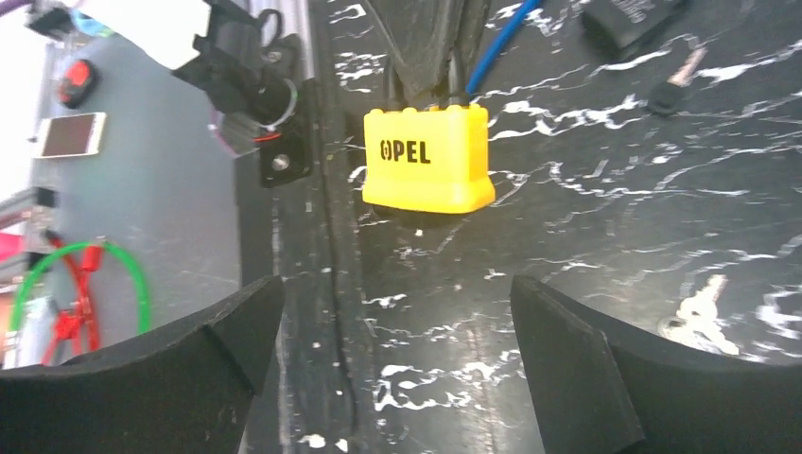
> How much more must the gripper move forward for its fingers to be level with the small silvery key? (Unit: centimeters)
6.2 centimeters
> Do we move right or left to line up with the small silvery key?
right
